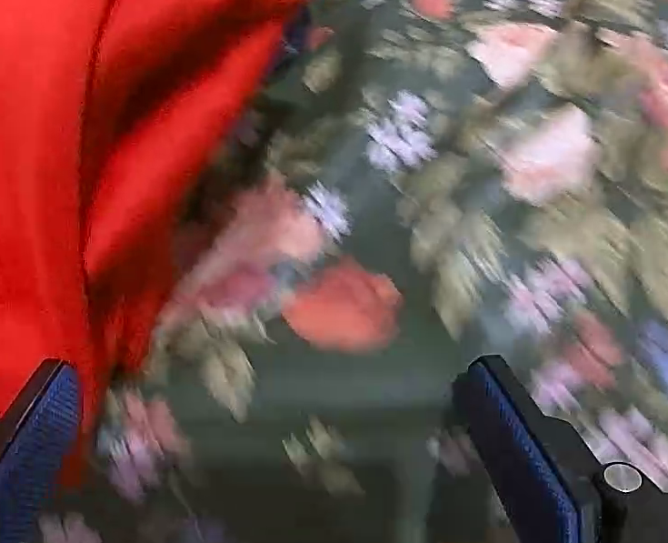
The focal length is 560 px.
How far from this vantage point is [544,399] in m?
0.130

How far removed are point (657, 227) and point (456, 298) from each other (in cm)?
7.2

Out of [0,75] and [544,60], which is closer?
[0,75]

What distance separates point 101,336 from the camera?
0.438 feet

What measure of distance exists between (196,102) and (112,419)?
8.8 centimetres

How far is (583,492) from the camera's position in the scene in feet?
0.253

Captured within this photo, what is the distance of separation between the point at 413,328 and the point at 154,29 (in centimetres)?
9.7

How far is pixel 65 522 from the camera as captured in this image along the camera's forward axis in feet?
0.410

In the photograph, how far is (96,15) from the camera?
11.3 cm

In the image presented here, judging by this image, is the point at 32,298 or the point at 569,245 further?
the point at 569,245

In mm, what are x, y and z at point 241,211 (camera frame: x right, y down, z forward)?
(-31, -20, 184)

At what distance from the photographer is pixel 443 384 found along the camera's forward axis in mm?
132

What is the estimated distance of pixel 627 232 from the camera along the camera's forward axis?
0.147 metres

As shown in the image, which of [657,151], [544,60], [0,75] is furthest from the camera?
[544,60]

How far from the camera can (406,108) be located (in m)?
0.183

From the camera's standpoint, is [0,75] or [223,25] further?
[223,25]

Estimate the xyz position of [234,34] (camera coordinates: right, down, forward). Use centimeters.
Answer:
(-2.6, -6.5, 14.1)

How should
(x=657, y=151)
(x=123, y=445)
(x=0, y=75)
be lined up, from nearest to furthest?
(x=0, y=75) → (x=123, y=445) → (x=657, y=151)

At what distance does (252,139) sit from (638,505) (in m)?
0.175

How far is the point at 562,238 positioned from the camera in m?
0.144

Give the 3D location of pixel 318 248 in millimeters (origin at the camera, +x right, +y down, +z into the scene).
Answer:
(-4, -6, 156)

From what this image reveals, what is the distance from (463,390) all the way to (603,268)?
0.057 meters

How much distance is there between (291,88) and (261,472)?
0.470 ft
